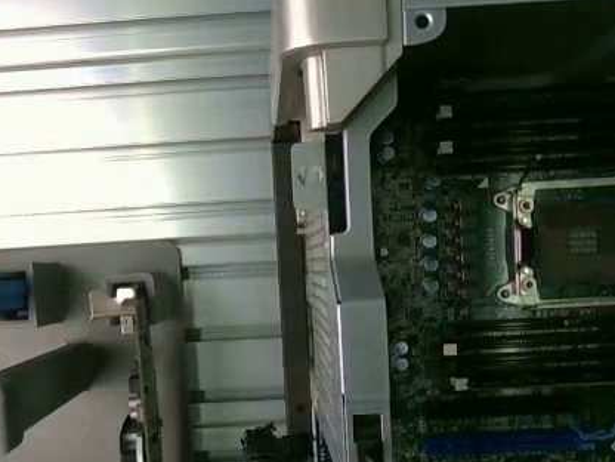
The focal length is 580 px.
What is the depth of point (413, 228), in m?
0.348
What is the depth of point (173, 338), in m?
0.370
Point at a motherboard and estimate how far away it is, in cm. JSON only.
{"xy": [547, 228], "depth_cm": 34.3}
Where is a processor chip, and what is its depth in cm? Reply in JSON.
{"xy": [583, 228], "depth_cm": 34.3}
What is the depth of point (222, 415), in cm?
37.6
